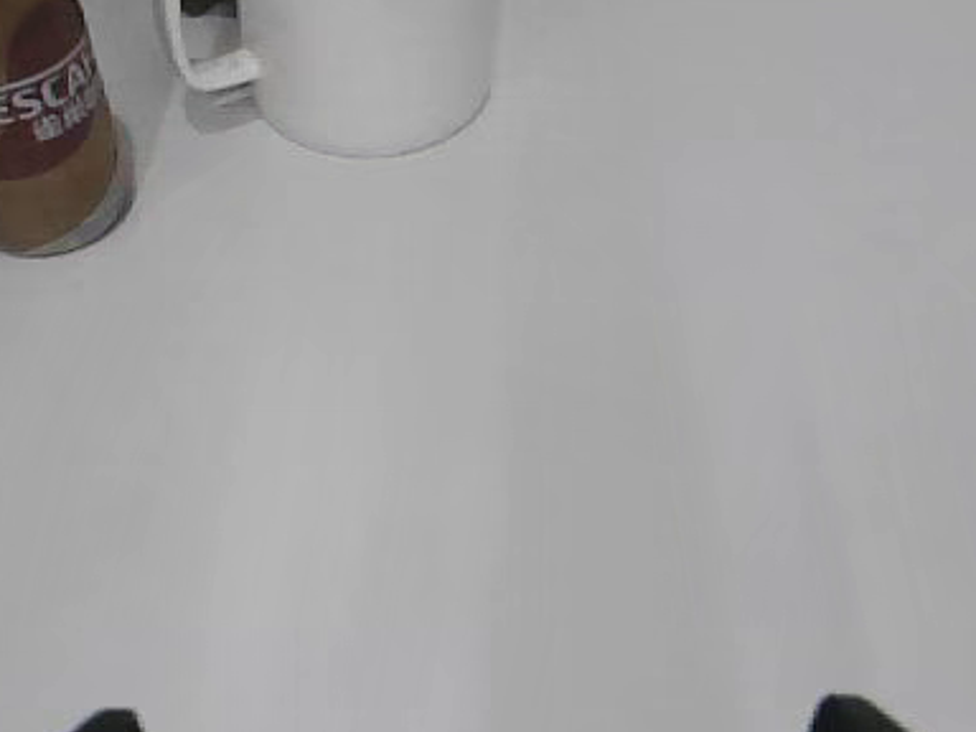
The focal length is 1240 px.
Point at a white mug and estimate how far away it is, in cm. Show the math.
Position in the image: (357, 64)
Endpoints: (179, 67), (491, 67)
Apparent size = 491 - 179 = 312 px
True size ≈ 10.7 cm
Depth = focal length · true size / apparent size = 1240 · 10.7 / 312 = 42.5 cm
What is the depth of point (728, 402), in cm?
36.8
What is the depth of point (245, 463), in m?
0.35
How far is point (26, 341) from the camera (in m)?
0.38
